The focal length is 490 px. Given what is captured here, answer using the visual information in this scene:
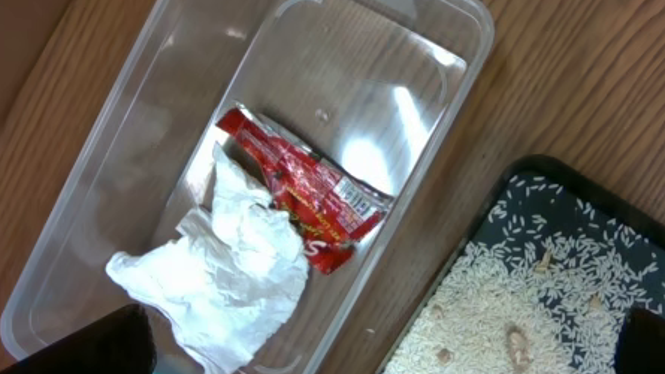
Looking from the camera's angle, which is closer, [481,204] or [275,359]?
[481,204]

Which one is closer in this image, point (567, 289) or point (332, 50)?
point (567, 289)

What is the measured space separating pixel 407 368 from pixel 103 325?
11.78 inches

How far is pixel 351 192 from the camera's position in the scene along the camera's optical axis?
1.130 ft

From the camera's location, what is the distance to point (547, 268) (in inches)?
12.64

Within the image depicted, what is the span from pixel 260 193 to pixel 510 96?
18.8cm

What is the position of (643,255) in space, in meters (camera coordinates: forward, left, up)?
(0.304, -0.206, -0.046)

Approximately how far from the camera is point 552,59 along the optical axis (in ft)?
1.043

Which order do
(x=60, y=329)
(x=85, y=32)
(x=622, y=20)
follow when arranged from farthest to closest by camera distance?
(x=85, y=32)
(x=60, y=329)
(x=622, y=20)

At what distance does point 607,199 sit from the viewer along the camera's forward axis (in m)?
0.309

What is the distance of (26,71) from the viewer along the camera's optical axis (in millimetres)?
437

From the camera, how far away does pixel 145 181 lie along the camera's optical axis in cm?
37.8

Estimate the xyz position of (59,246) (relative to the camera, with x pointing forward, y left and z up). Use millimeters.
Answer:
(322, 169, -36)

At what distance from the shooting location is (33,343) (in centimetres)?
32.8

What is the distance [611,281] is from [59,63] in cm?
46.8

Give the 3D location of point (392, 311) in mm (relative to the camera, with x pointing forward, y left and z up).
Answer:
(357, -45, -91)

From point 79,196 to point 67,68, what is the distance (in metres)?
0.171

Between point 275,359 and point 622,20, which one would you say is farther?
point 275,359

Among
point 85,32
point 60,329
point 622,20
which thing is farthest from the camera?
point 85,32

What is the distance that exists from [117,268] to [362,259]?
0.177m

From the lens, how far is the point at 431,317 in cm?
34.5

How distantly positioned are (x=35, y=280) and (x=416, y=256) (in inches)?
9.67

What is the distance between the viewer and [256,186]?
0.350 metres
